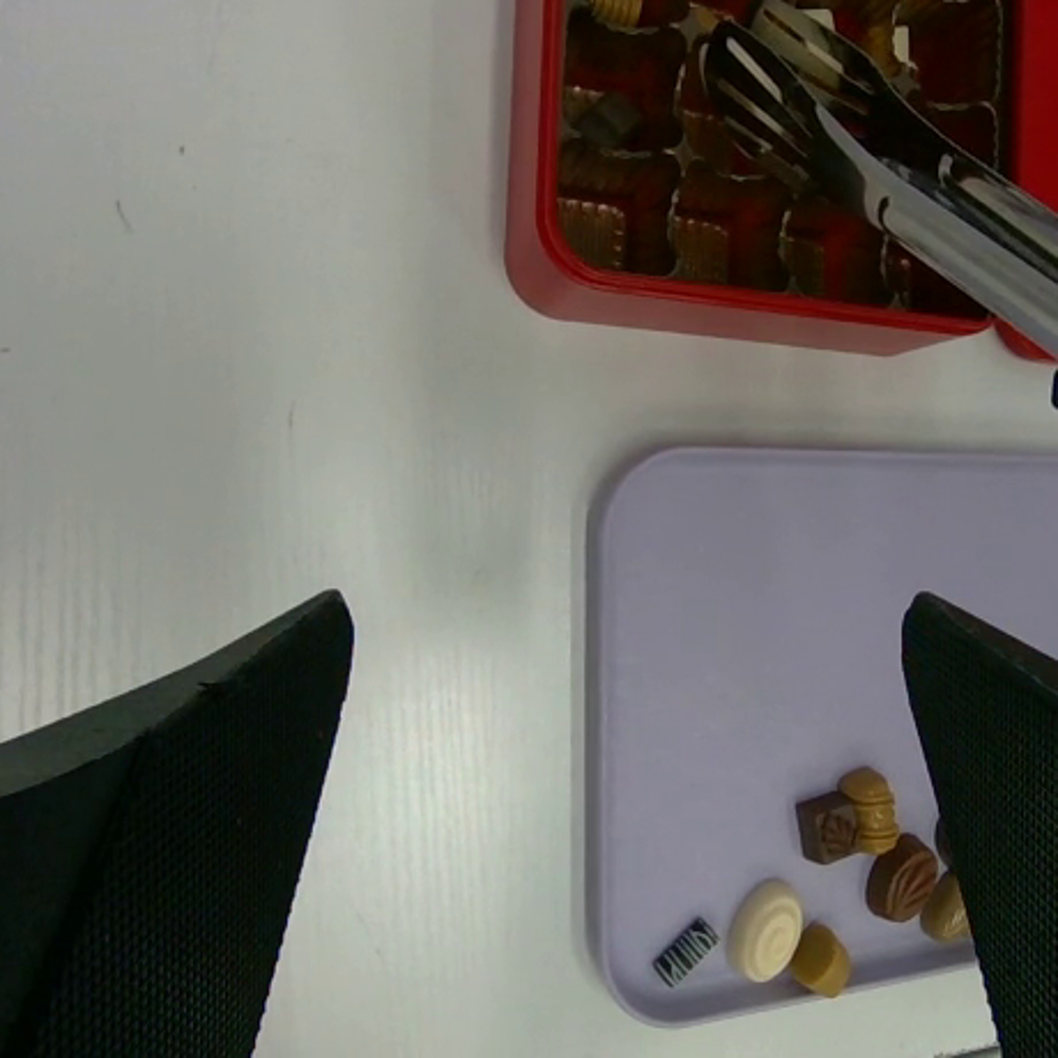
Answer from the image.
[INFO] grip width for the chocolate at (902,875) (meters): 0.026
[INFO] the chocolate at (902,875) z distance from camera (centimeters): 36.9
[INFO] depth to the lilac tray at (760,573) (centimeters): 36.2
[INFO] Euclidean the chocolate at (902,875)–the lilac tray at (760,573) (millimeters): 138
